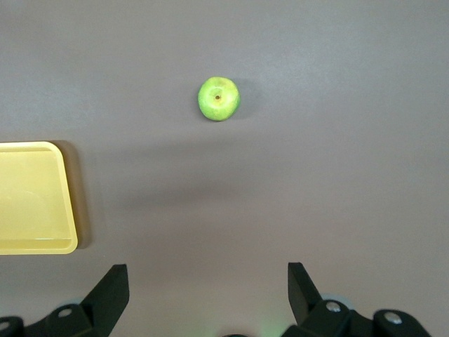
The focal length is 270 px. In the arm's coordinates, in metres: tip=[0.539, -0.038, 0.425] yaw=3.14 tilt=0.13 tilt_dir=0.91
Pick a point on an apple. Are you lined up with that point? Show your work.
Apple: pixel (218, 99)
Spot straight below the gripper: (235, 153)
Error right in the image ≈ -0.027 m
Error up in the image ≈ 0.111 m
Image right, in the arm's axes = (cos(yaw), sin(yaw)) = (cos(3.14), sin(3.14)) = (-1.000, 0.002)
Image up, in the arm's axes = (-sin(yaw), cos(yaw)) = (-0.002, -1.000)
Move = error right × image right + error up × image up = -0.027 × (-1.000, 0.002) + 0.111 × (-0.002, -1.000) = (0.027, -0.111) m
New position = tip + move = (0.539, -0.038) + (0.027, -0.111) = (0.566, -0.149) m
Distance to move = √(0.027² + (-0.111)²) = 0.114 m
Lined up (within 0.02 m)? 0.114 ≥ 0.02, so no
